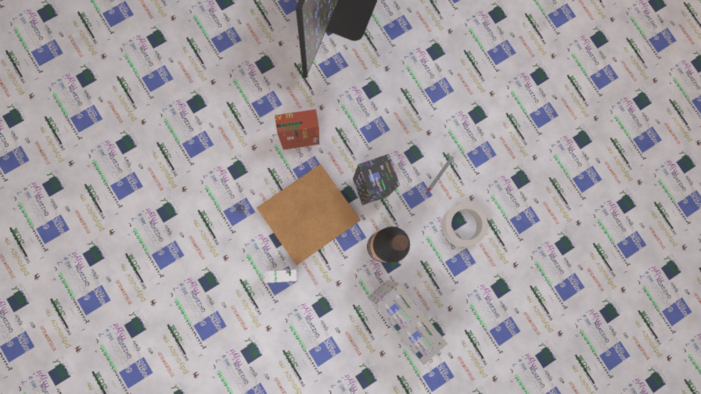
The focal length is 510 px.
What's the z-distance of the pen located at (441,172) from the camera?
=> approx. 1.28 m
Camera distance of the box located at (308,214)?
=> approx. 1.24 m
Depth to the spot at pixel (453,153), please.
=> approx. 1.29 m
Quick one: depth of the spot at pixel (53,73)?
=> approx. 1.27 m
What is the direct line distance between the box located at (308,214) and the pen located at (441,172)?
=> approx. 0.35 m
How far off is the spot at pixel (268,279) from whoever took this picture?
=> approx. 1.15 m
What distance separates the spot at pixel (45,98) from the camera?
=> approx. 1.26 m
